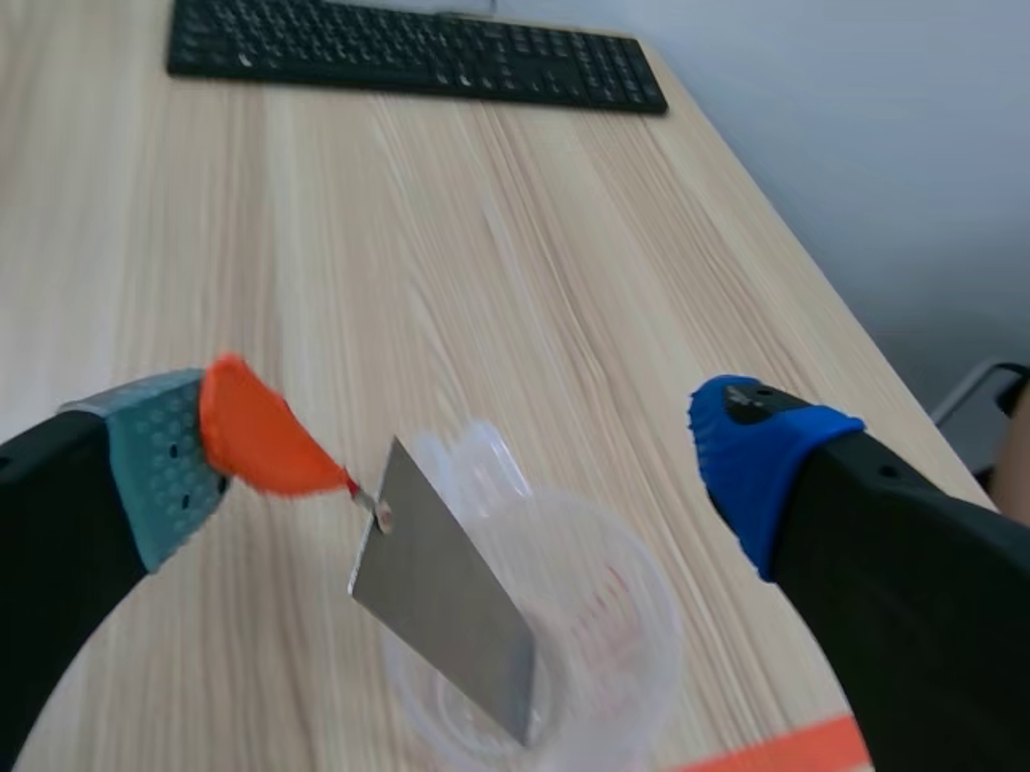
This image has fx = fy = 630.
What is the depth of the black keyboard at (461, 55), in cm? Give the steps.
Actual size: about 40.7 cm
Edges: (170, 31), (651, 71)
Size in the image = sqrt((651 - 170)^2 + (71 - 31)^2) = 483 px
Depth = focal length * actual size / size in the image = 630 * 40.7 / 483 = 53.1 cm
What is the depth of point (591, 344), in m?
0.39
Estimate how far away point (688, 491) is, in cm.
33.8
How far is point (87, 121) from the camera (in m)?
0.41
